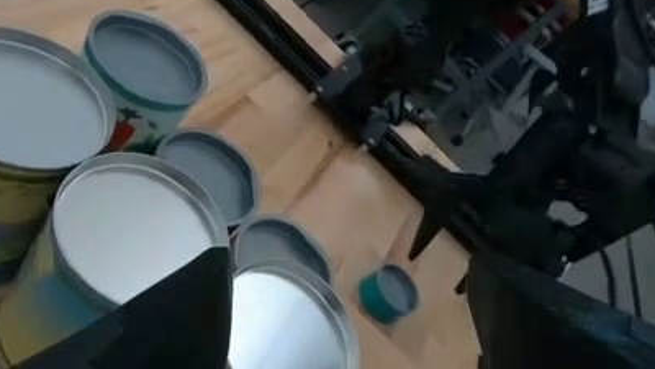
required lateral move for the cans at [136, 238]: Left.
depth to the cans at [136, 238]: 17.9cm.
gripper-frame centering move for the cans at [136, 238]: Left by 6.9cm and down by 2.3cm.
